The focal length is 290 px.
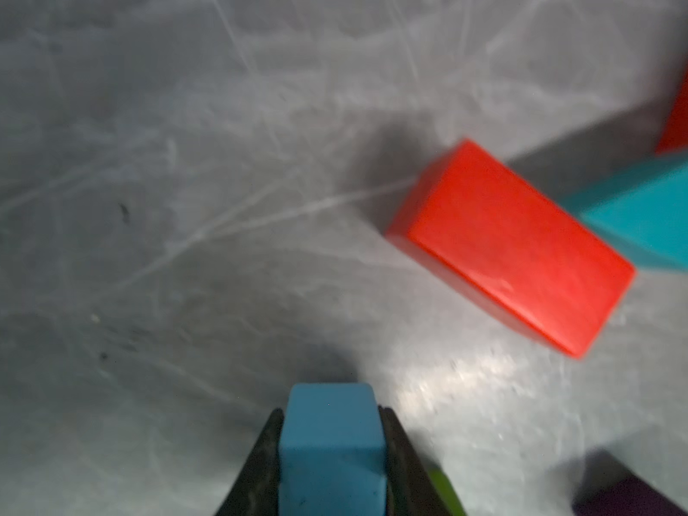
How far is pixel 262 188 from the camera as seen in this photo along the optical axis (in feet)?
0.336

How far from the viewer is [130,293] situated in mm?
102

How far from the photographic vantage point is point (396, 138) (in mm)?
104

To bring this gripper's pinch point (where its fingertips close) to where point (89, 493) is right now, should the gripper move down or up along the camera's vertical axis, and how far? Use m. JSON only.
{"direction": "down", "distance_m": 0.030}

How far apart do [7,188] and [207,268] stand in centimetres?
7.2

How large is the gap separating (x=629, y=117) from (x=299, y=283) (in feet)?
0.445

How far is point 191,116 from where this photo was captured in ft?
0.329

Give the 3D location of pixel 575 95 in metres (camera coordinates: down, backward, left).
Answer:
(-0.056, -0.107, -0.085)

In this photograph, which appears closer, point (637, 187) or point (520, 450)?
point (637, 187)

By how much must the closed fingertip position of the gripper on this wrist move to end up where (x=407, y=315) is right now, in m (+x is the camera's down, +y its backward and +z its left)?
(-0.031, -0.012, -0.024)

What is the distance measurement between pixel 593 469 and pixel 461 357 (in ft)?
0.225

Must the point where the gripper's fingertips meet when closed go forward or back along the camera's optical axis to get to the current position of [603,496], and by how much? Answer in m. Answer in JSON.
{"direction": "forward", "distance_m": 0.017}

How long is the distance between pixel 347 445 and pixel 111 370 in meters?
0.090

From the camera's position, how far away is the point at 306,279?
105mm

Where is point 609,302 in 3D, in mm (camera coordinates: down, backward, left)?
(11, -79, -73)

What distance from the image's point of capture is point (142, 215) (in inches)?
3.97

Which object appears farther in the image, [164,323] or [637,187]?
[164,323]

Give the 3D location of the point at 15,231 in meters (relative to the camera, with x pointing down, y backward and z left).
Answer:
(-0.009, -0.099, 0.114)

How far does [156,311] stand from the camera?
0.336 feet

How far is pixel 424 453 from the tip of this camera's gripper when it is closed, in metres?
0.039

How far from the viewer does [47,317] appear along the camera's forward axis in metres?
0.101

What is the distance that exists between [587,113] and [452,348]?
9.6cm

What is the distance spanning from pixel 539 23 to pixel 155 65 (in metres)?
0.137

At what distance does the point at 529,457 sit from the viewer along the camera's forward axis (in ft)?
0.367
